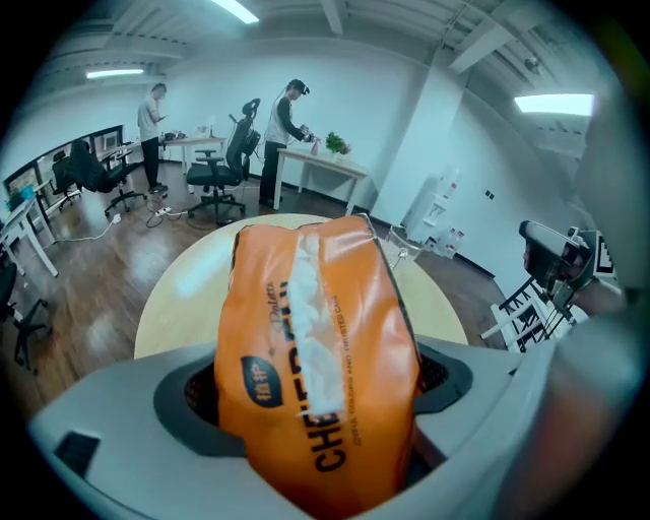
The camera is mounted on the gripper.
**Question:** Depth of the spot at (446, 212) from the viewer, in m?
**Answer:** approximately 2.13 m

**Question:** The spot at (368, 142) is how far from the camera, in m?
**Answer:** approximately 1.87 m

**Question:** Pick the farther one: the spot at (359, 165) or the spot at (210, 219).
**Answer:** the spot at (359, 165)

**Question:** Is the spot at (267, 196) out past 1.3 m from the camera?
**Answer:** yes

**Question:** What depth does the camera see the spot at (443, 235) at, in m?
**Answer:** approximately 2.30 m

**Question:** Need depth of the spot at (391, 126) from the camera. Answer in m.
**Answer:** approximately 1.65 m

